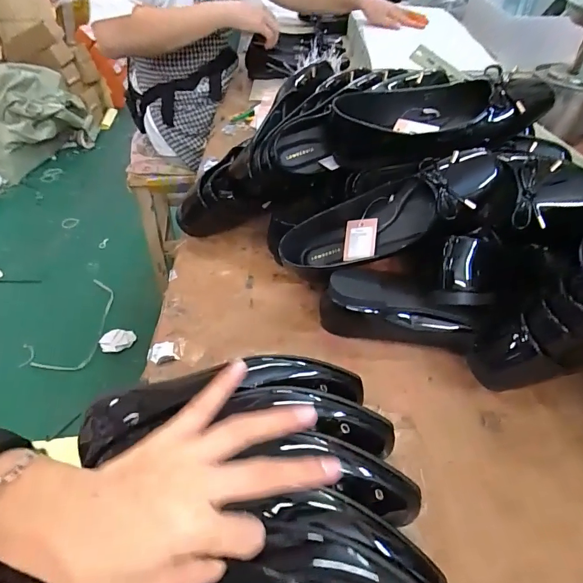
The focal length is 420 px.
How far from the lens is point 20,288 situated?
63.21 inches

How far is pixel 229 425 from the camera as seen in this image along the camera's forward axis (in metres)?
0.249

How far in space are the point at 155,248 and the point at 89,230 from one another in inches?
26.53

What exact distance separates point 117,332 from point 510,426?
1218 millimetres

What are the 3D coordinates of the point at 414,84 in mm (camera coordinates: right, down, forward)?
(153, -258, 522)

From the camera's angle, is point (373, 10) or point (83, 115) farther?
point (83, 115)

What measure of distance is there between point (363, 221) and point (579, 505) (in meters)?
0.342

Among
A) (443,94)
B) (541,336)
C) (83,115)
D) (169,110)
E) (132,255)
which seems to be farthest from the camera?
(83,115)

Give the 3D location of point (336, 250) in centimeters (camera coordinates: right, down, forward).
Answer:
(5.5, -5.0, 51.2)

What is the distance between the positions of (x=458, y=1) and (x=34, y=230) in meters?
1.796

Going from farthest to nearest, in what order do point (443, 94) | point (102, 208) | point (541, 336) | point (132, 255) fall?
point (102, 208), point (132, 255), point (443, 94), point (541, 336)

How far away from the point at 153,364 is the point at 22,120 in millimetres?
2085

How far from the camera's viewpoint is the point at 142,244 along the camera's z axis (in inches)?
67.61

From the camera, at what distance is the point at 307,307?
53.5 cm

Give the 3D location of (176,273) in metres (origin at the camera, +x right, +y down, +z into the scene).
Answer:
(-0.155, -0.024, 0.568)

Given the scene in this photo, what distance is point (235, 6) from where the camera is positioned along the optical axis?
34.83 inches

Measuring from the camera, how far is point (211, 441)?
243 mm

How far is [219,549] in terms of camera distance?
222mm

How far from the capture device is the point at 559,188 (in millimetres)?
448

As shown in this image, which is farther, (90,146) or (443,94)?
(90,146)

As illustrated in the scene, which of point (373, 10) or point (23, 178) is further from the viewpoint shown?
point (23, 178)

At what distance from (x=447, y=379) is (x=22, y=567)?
394mm

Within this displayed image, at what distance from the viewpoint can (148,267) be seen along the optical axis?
1.669m
